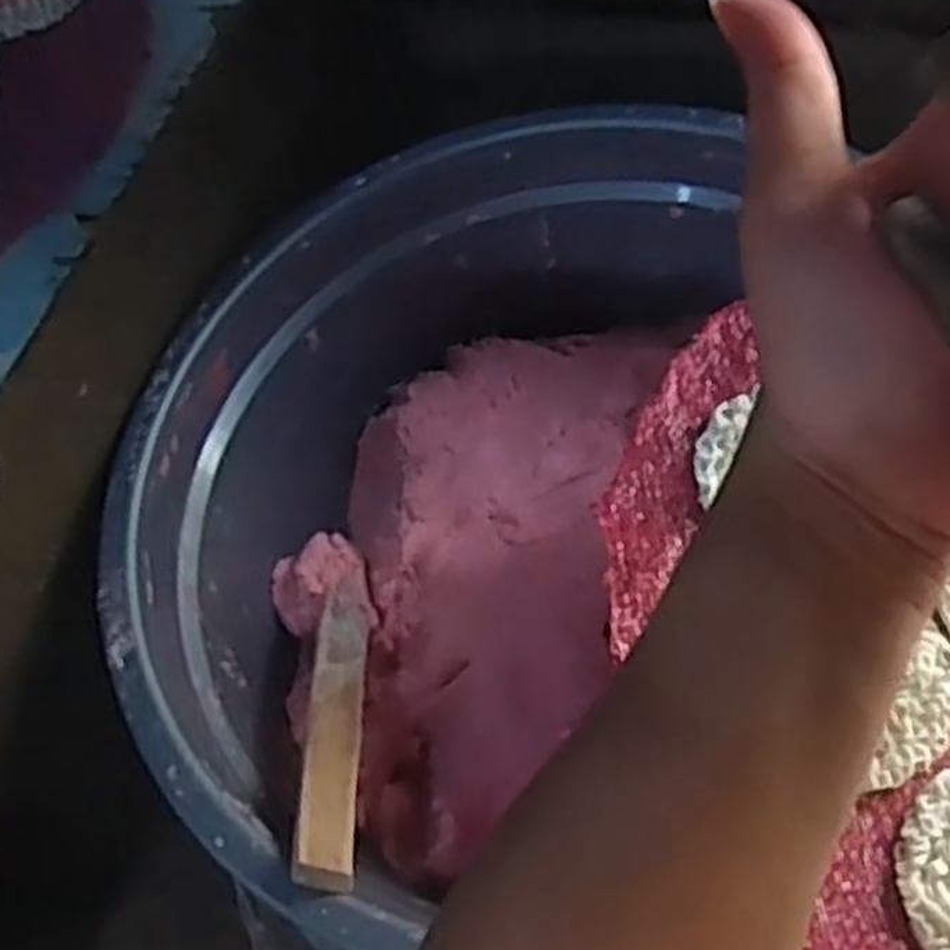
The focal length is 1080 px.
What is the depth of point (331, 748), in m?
0.461
